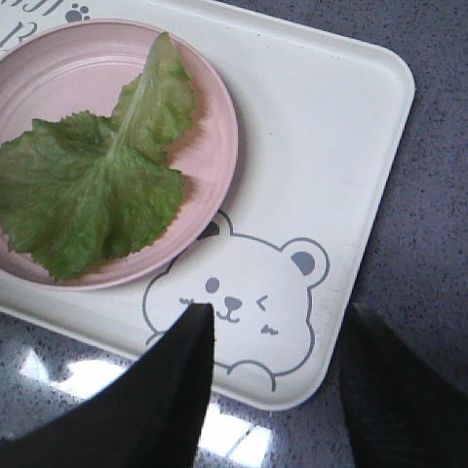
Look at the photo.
> Before grasping the pink plate at (73, 67), what lateral and vertical alignment move is needed in inches?
left: 6.0; up: 1.8
> Please give the horizontal and the vertical move that line up the jaws with the tray at (323, 99). (in inches)
right: 1.3; up: 1.0
> Looking at this frame, should the TCP go left to align with the lettuce leaf at (87, 194)? Answer yes or no.
yes
> tcp to the tray at (323, 99) along the approach axis, how far
(in inches) Digits only.
10.2
> From the tips of the fingers, how far forward along the approach axis is the pink plate at (73, 67) in inches? Digits only.
11.2
